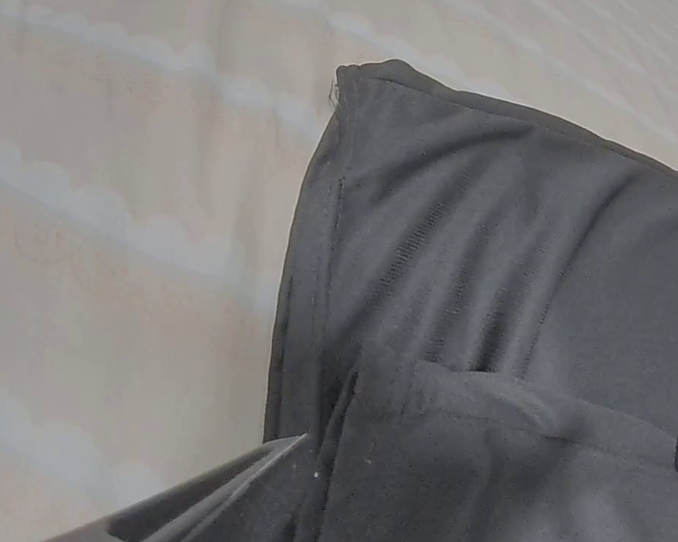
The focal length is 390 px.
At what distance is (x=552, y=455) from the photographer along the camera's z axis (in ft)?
0.409

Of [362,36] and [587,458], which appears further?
[362,36]

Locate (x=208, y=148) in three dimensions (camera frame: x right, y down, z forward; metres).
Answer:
(-0.055, -0.048, 0.164)

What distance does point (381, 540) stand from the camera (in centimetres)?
11.1

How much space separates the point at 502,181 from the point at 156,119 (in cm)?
15.6

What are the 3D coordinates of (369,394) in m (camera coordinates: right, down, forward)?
(0.008, 0.041, 0.131)

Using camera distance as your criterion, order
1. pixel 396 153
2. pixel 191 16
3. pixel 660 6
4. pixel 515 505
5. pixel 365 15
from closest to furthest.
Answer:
pixel 515 505 < pixel 396 153 < pixel 191 16 < pixel 365 15 < pixel 660 6

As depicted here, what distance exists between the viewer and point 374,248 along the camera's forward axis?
15.3 cm

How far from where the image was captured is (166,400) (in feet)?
0.422

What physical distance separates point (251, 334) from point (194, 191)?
0.193ft

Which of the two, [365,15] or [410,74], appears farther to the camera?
[365,15]

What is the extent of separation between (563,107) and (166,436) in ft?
0.878

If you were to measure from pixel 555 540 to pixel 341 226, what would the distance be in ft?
0.465

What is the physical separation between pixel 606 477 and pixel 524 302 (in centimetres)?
8.2

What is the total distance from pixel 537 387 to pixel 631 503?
0.221 ft

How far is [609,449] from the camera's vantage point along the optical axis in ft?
0.421

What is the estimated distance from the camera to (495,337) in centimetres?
14.4

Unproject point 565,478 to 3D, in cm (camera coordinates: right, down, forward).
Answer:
(7.8, 8.1, 12.2)

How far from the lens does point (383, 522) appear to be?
11.4 cm

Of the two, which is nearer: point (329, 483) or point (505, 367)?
point (329, 483)

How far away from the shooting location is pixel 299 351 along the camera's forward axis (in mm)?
137

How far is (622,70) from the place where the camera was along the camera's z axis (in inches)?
10.04

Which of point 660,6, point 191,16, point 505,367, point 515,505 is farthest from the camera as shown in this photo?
point 660,6
